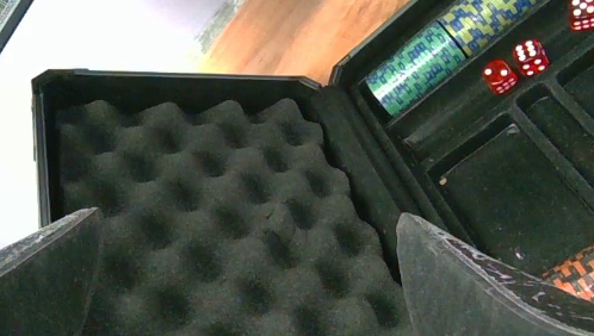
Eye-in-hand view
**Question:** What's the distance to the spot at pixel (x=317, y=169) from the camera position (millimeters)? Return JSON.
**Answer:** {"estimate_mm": 374}

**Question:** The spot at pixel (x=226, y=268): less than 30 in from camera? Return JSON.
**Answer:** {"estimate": true}

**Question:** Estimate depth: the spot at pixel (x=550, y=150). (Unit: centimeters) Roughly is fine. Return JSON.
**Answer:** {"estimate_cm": 33}

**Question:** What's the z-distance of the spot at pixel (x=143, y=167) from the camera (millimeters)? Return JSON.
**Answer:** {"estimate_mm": 323}

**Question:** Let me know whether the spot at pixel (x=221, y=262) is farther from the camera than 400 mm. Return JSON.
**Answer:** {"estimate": false}

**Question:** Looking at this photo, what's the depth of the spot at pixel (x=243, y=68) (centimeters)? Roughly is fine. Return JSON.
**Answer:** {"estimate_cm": 55}

